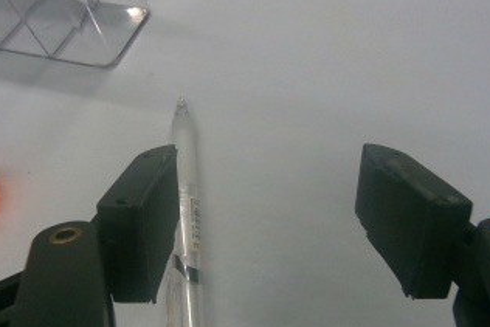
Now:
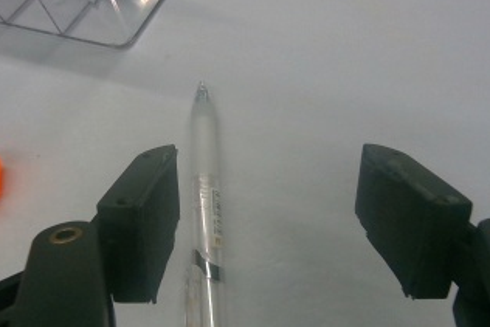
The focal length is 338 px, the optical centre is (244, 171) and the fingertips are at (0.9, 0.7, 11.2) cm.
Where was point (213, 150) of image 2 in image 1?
[192, 161]
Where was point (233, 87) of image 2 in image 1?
[212, 101]
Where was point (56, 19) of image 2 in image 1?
[44, 43]
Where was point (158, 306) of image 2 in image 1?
[153, 306]
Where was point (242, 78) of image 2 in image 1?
[221, 92]
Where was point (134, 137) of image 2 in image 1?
[119, 151]
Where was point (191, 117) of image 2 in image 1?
[172, 130]
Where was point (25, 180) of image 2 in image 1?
[16, 196]
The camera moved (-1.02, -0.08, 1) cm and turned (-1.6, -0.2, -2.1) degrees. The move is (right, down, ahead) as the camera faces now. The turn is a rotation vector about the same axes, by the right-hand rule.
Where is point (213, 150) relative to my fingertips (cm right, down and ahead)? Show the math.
In image 1: (192, 161)
Lens distortion: small
Without the rotation = (192, 161) rotated by (1.6, 0.2, 2.1) degrees = (194, 150)
Parallax in x = 194 - 213 = -19 px
Pixels from centre = 194 - 244 = -50 px
Depth = (focal length * move right - pixels from centre * move ahead) / parallax = (338 * (-1.02) - (-50) * 1) / (-19) = (-344.76 - (-50)) / (-19) = -294.76 / (-19) = 15.5 cm
Right of the camera = (x - centre x) * depth / focal length = (213 - 244) * 15.5 / 338 = -1.4 cm
Down from the camera = (y - centre y) * depth / focal length = (150 - 171) * 15.5 / 338 = -1.0 cm
From the fingertips = (right, down, depth) - fingertips = (-1.4, -1.0, 15.5) - (0.9, 0.7, 11.2) = (-2.3, -1.7, 4.3) cm
Between the fingers? no
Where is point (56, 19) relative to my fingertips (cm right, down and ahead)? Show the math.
In image 1: (44, 43)
Lens distortion: small
Without the rotation = (44, 43) rotated by (1.6, 0.2, 2.1) degrees = (48, 25)
Parallax in x = 48 - 56 = -8 px, too small to triangulate
Depth ≈ 18.8 cm
Right of the camera ≈ -10.6 cm
Down from the camera ≈ -8.6 cm
From the fingertips = (right, down, depth) - fingertips = (-10.6, -8.6, 18.8) - (0.9, 0.7, 11.2) = (-11.5, -9.3, 7.6) cm
Between the fingers? no
